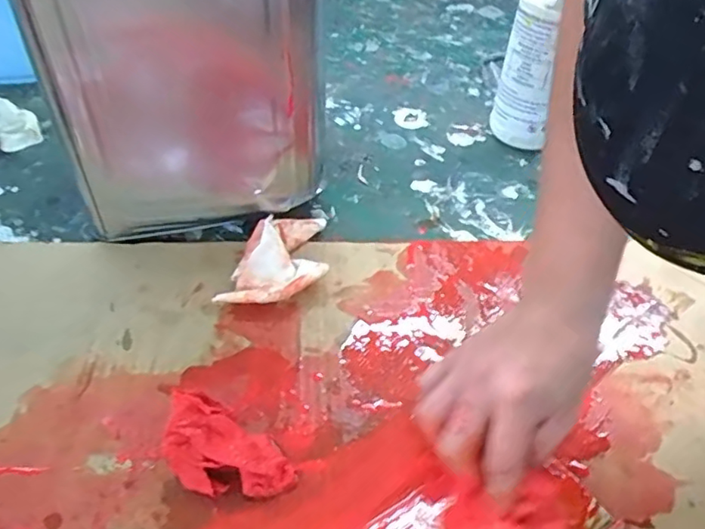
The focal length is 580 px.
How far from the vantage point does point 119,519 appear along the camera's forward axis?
37.9cm

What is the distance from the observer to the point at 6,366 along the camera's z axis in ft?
1.477

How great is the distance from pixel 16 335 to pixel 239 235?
22.3cm

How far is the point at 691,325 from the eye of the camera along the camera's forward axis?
0.519 metres

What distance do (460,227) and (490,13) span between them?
613 millimetres

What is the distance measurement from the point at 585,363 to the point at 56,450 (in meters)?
0.371

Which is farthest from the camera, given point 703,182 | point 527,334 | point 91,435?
point 91,435

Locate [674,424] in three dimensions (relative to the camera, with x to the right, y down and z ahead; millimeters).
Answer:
(246, 122, 450)

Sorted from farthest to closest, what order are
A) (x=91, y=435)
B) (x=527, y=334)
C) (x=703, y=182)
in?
(x=91, y=435) → (x=527, y=334) → (x=703, y=182)

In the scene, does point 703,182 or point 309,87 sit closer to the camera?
point 703,182

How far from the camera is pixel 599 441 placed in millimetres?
435

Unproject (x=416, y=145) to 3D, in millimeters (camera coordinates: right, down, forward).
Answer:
(80, -148, 724)

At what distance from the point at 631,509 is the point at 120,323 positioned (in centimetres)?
41.4

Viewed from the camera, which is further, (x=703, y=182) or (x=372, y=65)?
(x=372, y=65)

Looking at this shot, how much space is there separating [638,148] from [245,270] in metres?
0.386

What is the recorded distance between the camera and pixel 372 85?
2.743 ft

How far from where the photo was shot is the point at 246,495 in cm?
39.1

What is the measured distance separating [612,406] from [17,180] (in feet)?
2.080

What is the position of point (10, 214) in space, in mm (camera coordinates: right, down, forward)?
(-353, -52, 591)

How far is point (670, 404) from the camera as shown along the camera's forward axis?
462 mm

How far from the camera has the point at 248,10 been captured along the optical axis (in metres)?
0.450

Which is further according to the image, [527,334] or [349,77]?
[349,77]

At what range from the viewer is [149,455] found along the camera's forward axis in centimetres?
41.1
